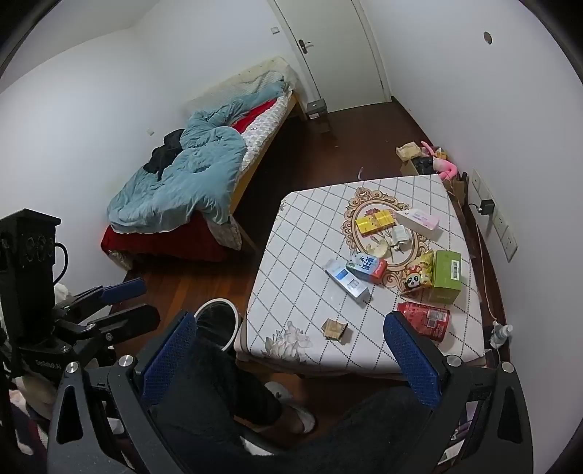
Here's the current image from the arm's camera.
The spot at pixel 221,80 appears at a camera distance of 2.2 m.
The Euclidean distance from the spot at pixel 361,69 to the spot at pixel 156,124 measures 2.5 m.
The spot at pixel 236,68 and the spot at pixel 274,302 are 2.8 m apart.
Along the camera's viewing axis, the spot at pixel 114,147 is 1.6 m out.
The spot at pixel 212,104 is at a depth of 2.4 m.
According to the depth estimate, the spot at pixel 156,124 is 2.1 m from the camera.
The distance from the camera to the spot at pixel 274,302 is 0.6 m.
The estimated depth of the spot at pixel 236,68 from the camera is 2.0 m.
